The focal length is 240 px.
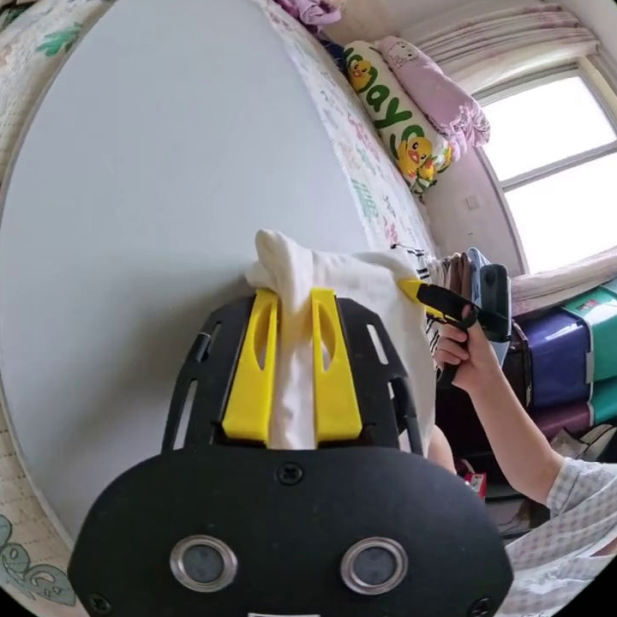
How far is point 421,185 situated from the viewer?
109.0 centimetres

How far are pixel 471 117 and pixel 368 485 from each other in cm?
126.8

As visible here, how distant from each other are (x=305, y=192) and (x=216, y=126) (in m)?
0.120

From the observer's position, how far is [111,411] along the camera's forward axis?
8.2 centimetres

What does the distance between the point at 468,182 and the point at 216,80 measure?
4.941ft

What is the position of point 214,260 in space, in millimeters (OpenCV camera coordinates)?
(-60, -30, 144)

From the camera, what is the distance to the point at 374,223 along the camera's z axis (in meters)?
0.436

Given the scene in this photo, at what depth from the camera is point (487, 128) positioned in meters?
0.753

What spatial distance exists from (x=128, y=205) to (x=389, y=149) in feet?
3.806

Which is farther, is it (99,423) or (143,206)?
(143,206)

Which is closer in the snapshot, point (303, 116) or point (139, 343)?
point (139, 343)

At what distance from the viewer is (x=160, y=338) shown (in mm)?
109

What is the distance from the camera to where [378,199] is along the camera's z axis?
19.62 inches

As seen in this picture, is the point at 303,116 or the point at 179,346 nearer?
the point at 179,346

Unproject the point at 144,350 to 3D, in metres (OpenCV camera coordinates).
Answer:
(-0.080, 0.023, 0.101)

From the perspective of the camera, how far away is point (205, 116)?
0.503 feet

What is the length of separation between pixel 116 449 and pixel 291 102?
17.42 inches

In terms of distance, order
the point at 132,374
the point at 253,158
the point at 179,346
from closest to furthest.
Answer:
the point at 132,374 < the point at 179,346 < the point at 253,158

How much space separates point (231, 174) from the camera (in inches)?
6.63

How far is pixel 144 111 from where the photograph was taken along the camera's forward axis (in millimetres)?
110

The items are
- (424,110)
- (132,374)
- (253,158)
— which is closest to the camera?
(132,374)

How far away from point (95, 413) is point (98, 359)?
2.5 cm

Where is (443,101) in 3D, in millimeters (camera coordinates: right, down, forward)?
(582, -833, 667)
